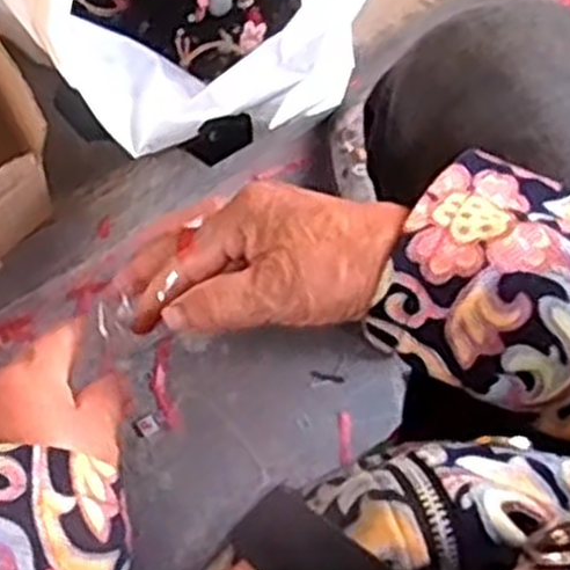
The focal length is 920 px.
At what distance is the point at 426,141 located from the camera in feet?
1.53

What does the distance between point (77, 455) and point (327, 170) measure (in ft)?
1.93

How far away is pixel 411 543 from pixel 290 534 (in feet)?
0.14

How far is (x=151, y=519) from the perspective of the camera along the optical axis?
828 mm

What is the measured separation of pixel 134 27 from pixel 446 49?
305 millimetres

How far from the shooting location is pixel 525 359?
0.38 metres

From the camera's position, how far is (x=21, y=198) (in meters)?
0.56

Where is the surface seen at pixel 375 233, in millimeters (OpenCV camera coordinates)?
(36, -22, 386)

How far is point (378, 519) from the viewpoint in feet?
1.06

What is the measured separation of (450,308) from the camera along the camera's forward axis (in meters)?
0.38

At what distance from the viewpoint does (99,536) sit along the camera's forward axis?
36.7 centimetres

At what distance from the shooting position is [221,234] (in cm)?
40.6

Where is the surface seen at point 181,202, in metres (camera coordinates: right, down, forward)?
(-0.096, -0.077, 0.844)

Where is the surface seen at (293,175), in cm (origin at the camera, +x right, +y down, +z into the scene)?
(0.8, -10.9, 91.0)

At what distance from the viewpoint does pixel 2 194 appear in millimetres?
523

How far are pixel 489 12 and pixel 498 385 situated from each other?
0.18 metres
